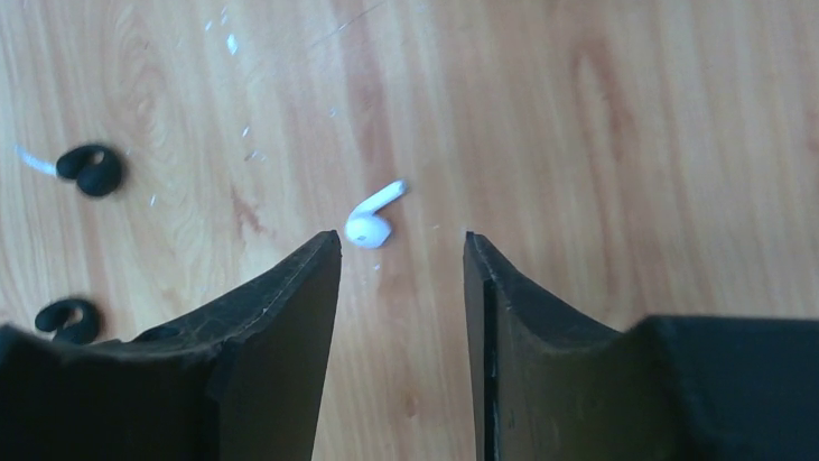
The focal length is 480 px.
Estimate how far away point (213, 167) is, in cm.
21.4
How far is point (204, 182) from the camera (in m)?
0.214
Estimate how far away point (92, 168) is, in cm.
20.7
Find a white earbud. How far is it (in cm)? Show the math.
Position in the image: (365, 228)
Edge pixels: (361, 245), (382, 189)
Apparent span = √((382 - 361)² + (245 - 189)²) = 60 px
Actual span ≈ 2.5 cm
Distance = focal length × actual span / apparent span = 480 × 2.5 / 60 = 20.0 cm
